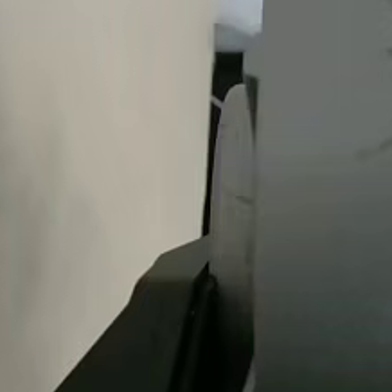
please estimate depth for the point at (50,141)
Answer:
261 mm from the camera.
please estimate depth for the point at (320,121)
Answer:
75 mm from the camera.
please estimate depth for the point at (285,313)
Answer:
66 mm from the camera.
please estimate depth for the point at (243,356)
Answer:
76 mm from the camera.
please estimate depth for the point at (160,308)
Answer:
77 mm from the camera.
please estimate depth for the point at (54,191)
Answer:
264 mm from the camera.
